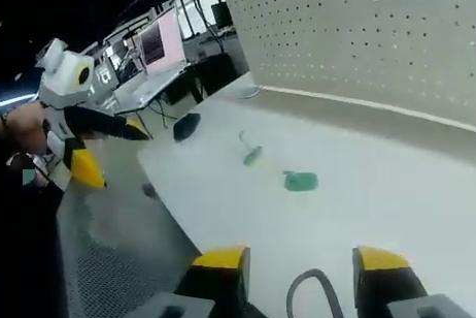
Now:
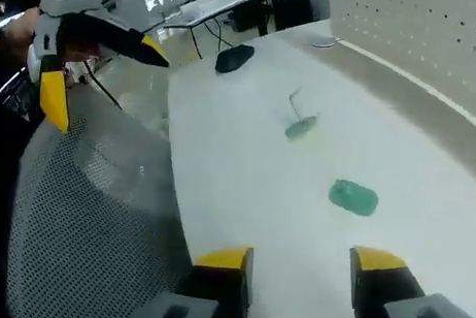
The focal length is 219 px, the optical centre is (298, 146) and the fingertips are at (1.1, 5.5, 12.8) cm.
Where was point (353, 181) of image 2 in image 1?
[298, 173]
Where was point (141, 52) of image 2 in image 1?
[127, 131]
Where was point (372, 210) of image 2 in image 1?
[316, 184]
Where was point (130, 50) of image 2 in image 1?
[117, 131]
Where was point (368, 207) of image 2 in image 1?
[312, 183]
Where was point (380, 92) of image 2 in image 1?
[307, 115]
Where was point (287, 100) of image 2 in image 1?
[239, 139]
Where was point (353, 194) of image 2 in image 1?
[300, 178]
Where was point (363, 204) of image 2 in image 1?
[308, 183]
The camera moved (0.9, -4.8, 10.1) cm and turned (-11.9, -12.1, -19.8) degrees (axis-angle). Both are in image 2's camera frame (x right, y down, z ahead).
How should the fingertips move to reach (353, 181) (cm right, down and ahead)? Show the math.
Same point in image 1: (298, 173)
Lens distortion: small
Without the rotation = (298, 173) rotated by (11.9, 12.1, 19.8) degrees = (343, 135)
Parallax in y = 135 - 181 = -46 px
Pixels from centre = 135 - 146 = -11 px
Depth = (focal length * move down - pixels from centre * move ahead) / parallax = (219 * (-4.8) - (-11) * 10.1) / (-46) = (-1051.2 - (-111.1)) / (-46) = -940.1 / (-46) = 20.4 cm
Right of the camera: about 5.3 cm
Down from the camera: about 3.4 cm
From the fingertips = (right, down, depth) - fingertips = (5.3, 3.4, 20.4) - (1.1, 5.5, 12.8) = (4.2, -2.1, 7.6) cm
Between the fingers? no
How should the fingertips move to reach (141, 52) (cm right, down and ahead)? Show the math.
Same point in image 1: (127, 131)
Lens distortion: noticeable, but triangulation still works here
Without the rotation = (127, 131) rotated by (11.9, 12.1, 19.8) degrees = (205, 43)
Parallax in x = 205 - 141 = 64 px
Pixels from centre = 205 - 298 = -93 px
Depth = (focal length * move right - pixels from centre * move ahead) / parallax = (219 * 0.9 - (-93) * 10.1) / 64 = (197.1 - (-939.3)) / 64 = 1136.4 / 64 = 17.8 cm
Right of the camera: about -17.2 cm
Down from the camera: about -10.3 cm
From the fingertips = (right, down, depth) - fingertips = (-17.2, -10.3, 17.8) - (1.1, 5.5, 12.8) = (-18.3, -15.8, 5.0) cm
Between the fingers? no
